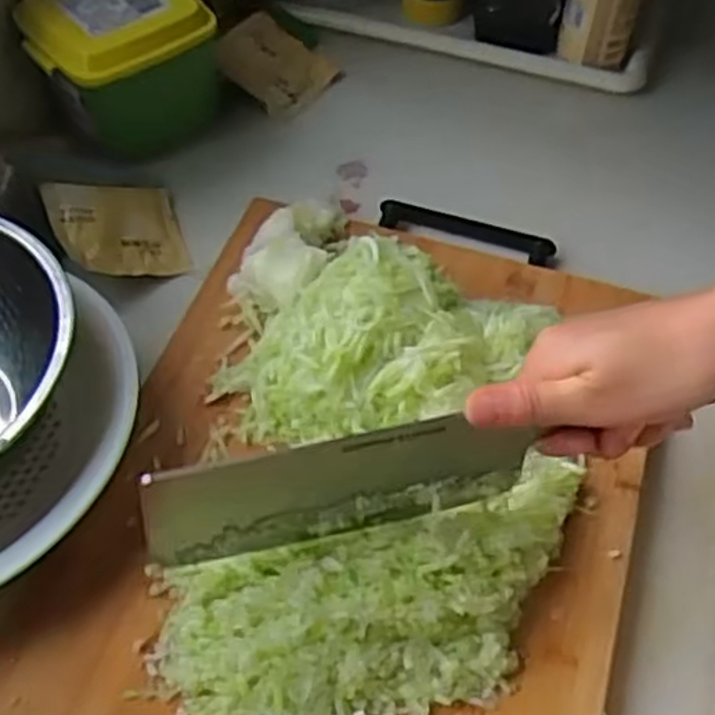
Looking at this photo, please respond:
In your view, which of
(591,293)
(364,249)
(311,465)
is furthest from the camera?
(591,293)

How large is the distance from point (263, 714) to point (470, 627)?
106mm

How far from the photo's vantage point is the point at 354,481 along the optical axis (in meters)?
0.407

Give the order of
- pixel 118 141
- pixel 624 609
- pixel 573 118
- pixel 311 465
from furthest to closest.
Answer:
pixel 573 118
pixel 118 141
pixel 624 609
pixel 311 465

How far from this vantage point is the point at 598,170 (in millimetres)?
733

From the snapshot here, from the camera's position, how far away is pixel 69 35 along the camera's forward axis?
61.9 centimetres

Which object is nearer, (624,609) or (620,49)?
(624,609)

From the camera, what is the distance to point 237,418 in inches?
20.57

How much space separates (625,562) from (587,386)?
0.144 metres

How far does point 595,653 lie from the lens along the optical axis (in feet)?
1.440

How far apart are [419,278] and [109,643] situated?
0.256m

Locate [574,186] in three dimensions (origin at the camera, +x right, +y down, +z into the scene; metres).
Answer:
(0.178, -0.140, 0.734)

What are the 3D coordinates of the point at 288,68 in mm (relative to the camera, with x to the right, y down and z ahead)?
(-56, -236, 741)

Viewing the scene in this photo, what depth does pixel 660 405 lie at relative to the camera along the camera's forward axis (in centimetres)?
37.1

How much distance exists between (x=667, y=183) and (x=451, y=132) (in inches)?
7.10

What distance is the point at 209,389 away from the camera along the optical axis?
1.751 feet

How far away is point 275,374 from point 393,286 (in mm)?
84

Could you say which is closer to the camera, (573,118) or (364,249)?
(364,249)

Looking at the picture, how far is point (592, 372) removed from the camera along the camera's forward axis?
1.224ft

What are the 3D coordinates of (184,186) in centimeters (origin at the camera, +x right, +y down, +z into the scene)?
(-13.4, -13.2, 70.2)

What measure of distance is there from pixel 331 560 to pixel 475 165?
0.420 meters

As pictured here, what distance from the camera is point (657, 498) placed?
50.2cm
